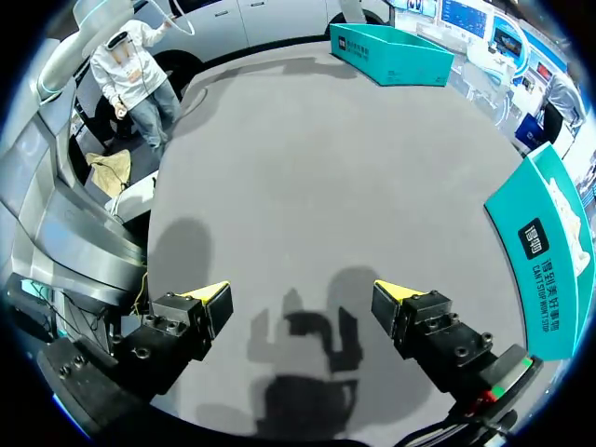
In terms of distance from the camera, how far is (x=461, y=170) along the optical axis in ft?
0.929

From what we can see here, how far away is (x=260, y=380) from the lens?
0.178m

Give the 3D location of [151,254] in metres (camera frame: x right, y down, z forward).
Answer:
(-0.273, 0.073, 0.275)

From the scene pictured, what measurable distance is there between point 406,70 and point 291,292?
2.017ft

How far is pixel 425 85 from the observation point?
44.2 cm

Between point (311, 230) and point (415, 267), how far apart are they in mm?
152

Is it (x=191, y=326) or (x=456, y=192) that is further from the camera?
(x=456, y=192)

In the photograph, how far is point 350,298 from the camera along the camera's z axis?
0.219 metres

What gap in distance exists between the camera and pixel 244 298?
232mm

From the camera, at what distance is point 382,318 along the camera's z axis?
3.77 inches

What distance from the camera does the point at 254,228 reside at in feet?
0.911

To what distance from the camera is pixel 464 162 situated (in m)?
0.292

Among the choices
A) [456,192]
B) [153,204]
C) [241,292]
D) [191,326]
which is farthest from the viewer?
[153,204]

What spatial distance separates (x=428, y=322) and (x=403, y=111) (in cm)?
46.5

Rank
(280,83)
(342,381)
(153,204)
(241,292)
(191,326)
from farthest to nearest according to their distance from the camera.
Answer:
(280,83) > (153,204) > (241,292) > (342,381) > (191,326)

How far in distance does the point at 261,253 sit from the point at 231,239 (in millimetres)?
53

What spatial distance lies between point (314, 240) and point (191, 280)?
19.2cm

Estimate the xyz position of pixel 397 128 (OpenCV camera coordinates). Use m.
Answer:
(0.195, -0.176, 0.346)

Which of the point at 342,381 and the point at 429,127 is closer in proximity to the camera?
the point at 342,381

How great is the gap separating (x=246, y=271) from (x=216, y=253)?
0.184 feet

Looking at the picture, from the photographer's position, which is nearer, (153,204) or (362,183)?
(362,183)

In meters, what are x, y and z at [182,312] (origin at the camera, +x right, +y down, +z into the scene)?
(-0.049, 0.040, 0.062)

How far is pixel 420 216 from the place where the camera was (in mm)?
256
